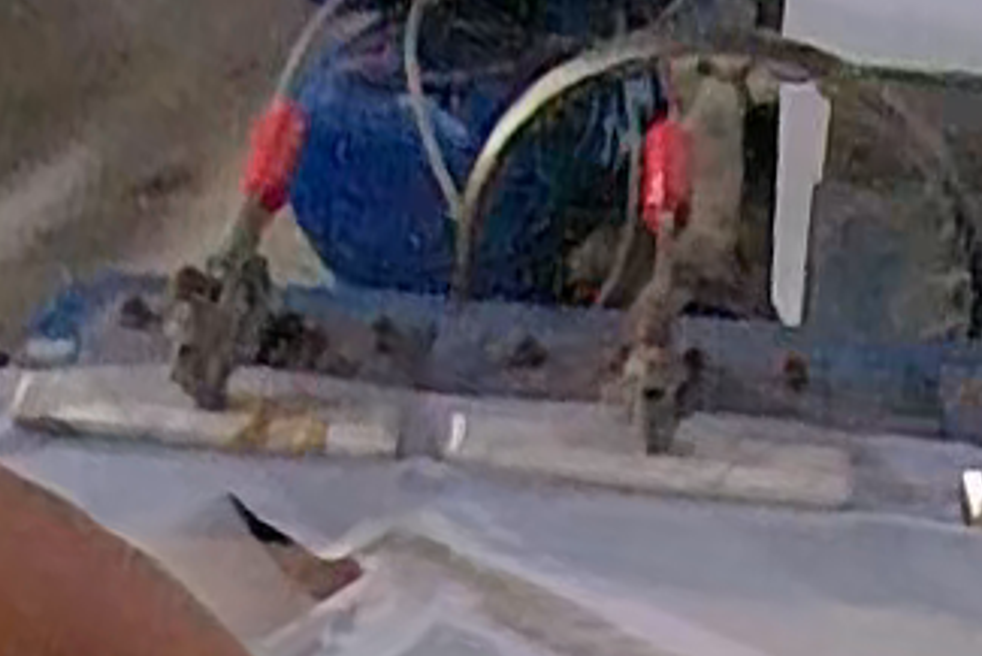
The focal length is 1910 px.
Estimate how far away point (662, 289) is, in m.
0.757
